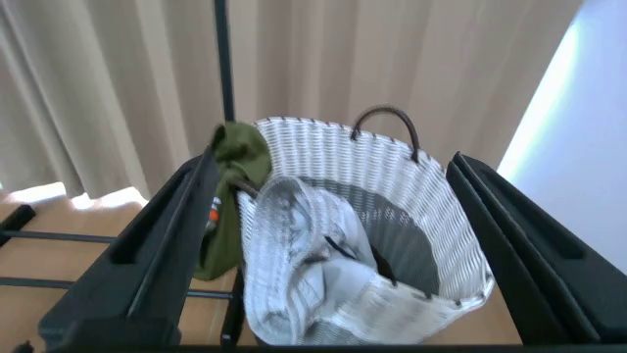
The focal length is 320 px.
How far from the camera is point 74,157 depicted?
0.915 meters

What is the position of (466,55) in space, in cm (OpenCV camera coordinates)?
(39.4, -31.4, 80.1)

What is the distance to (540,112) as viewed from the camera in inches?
31.71

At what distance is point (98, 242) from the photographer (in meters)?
0.879

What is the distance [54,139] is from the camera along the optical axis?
89.7 centimetres

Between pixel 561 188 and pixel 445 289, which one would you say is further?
pixel 561 188

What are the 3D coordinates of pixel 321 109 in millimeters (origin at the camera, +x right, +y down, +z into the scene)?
(30, -195, 894)

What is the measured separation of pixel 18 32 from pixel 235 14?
1.602 feet

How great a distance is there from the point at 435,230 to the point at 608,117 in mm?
495

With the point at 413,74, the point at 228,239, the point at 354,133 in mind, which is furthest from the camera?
the point at 413,74

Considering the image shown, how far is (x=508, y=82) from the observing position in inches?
31.61

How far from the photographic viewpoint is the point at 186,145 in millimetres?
941

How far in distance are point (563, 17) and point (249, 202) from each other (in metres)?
0.793

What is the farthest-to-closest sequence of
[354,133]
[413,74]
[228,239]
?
[413,74] > [354,133] > [228,239]

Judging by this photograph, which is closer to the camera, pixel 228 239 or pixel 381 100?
pixel 228 239

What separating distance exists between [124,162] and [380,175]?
776 millimetres

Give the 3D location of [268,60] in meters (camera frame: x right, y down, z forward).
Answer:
(-0.106, -0.297, 0.796)

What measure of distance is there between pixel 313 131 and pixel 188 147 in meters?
0.456

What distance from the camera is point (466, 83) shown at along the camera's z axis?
83.6cm

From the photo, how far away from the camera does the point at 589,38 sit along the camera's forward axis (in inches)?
27.03

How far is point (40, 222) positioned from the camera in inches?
36.22

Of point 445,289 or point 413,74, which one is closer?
point 445,289

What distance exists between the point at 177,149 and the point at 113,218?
28.2 cm
